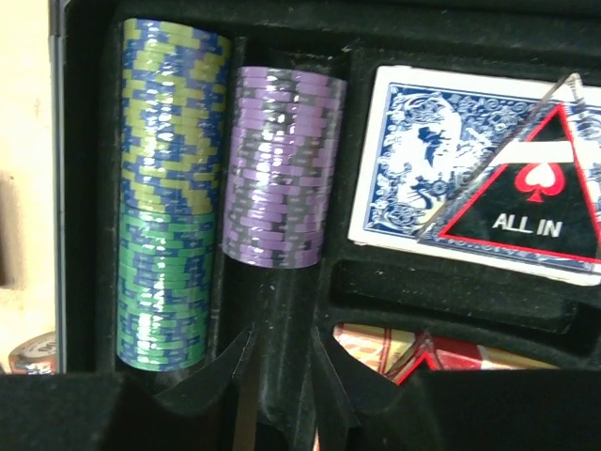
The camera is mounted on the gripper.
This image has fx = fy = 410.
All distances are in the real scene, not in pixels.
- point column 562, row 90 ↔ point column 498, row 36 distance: 0.027 m
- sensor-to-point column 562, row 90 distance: 0.128 m
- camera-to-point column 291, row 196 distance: 0.142 m
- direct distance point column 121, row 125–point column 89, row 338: 0.095 m
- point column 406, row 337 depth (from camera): 0.163 m
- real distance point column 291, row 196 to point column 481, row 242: 0.069 m
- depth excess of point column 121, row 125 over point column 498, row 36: 0.029 m
